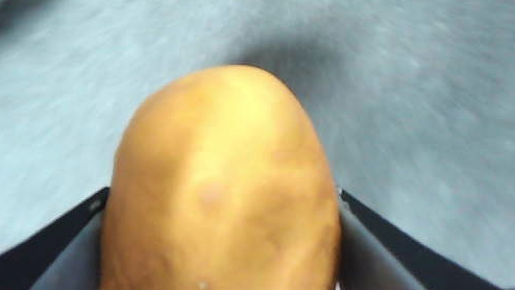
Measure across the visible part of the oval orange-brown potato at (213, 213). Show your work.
True size: about 5.3 cm
Edges: (104, 213), (338, 213)
Size in pixels = 338 - 104 = 234 px
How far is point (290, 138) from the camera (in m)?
0.102
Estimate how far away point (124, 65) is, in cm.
17.8
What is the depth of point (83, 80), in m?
0.180
